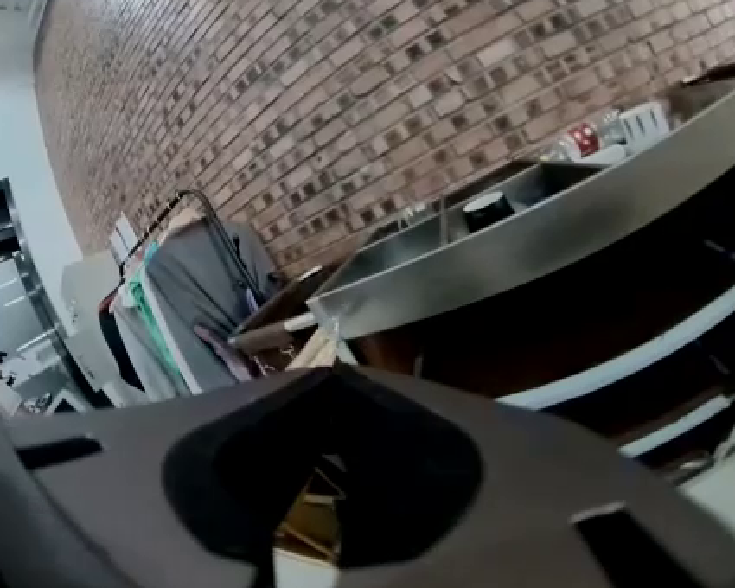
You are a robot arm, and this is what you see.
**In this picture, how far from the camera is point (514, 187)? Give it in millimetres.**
437 millimetres

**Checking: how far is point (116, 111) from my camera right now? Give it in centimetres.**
85.5 centimetres

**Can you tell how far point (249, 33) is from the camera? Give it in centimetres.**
56.6 centimetres

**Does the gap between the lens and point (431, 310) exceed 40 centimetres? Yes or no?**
no

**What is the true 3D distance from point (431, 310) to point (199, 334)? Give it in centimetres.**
71.6 centimetres

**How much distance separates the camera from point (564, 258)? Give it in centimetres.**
26.0 centimetres

